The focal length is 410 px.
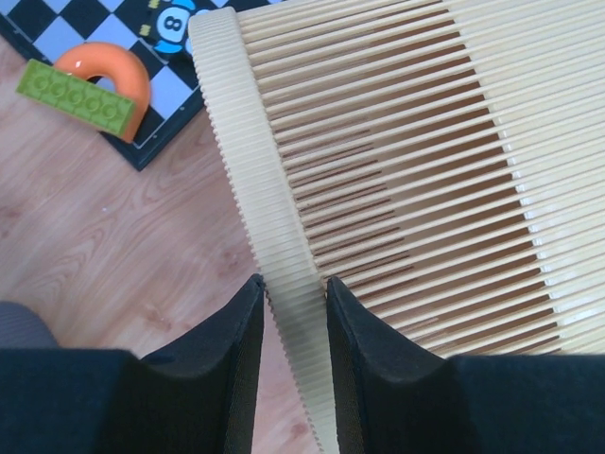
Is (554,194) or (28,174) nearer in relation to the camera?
(554,194)

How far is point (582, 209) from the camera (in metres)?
0.156

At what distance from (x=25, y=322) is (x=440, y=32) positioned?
1.338ft

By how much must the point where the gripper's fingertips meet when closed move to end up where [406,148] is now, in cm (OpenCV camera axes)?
(4.1, -4.9, 0.4)

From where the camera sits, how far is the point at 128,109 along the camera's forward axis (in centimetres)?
34.1

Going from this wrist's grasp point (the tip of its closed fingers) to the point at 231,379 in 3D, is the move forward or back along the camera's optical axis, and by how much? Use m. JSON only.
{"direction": "back", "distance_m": 0.077}

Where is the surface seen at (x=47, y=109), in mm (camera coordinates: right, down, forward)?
(-250, -115, 394)

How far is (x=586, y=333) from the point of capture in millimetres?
156

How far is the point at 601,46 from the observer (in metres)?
0.161

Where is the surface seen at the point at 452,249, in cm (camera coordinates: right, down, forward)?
(5.5, 0.8, 15.1)

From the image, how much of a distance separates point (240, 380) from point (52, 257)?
0.387 m

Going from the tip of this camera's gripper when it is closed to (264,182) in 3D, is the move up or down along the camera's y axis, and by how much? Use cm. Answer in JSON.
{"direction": "up", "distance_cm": 3.6}

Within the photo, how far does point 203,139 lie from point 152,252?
0.118 meters

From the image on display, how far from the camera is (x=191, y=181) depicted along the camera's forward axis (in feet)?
1.275

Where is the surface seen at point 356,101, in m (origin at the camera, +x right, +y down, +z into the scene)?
(0.020, -0.046, 0.151)

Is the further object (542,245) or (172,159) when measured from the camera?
(172,159)

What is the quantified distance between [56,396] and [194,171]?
373 millimetres

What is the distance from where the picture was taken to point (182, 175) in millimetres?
389

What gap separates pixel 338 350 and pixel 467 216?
81 mm

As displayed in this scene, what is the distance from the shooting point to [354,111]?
0.493 ft

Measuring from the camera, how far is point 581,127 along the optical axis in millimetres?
158

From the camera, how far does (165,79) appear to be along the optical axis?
1.214 ft

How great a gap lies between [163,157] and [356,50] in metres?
0.280

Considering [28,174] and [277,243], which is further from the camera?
[28,174]

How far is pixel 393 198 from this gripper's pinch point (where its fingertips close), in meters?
0.047
